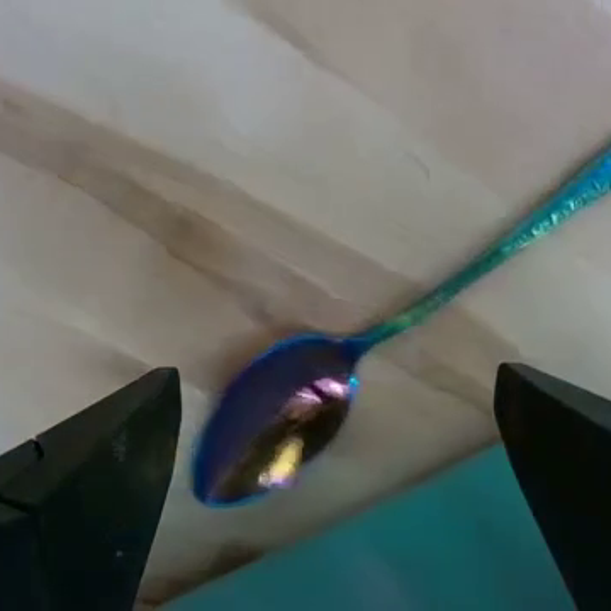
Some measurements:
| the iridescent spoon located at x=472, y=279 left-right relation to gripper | right |
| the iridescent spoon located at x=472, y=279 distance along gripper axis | 0.049 m |
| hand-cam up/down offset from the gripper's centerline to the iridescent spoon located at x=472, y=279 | up 0.008 m |
